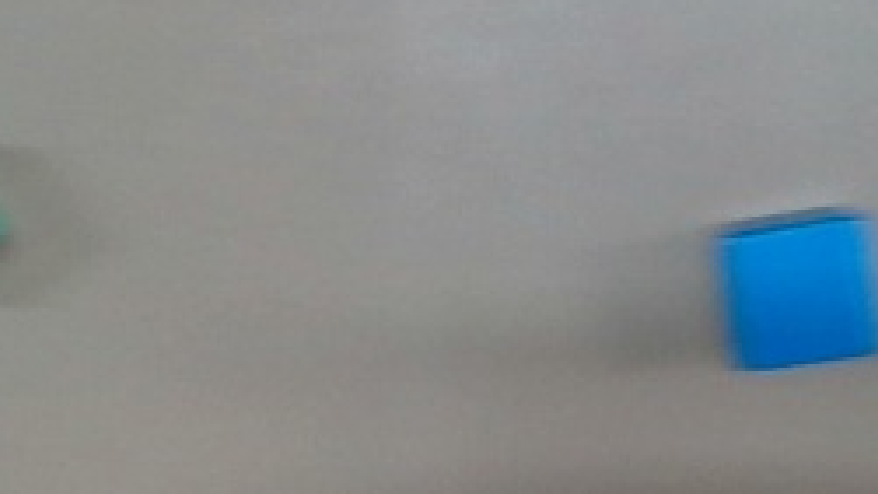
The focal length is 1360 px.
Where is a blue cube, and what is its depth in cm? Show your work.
Location: (799, 275)
Edges: (792, 216), (812, 362)
Size in pixels = √((812 - 792)² + (362 - 216)²) = 147 px
Physical size ≈ 5.1 cm
Distance from the camera = focal length · physical size / size in pixels = 1360 · 5.1 / 147 = 47.2 cm
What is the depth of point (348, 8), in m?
0.536
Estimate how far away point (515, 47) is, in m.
0.526
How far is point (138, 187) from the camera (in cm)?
56.0
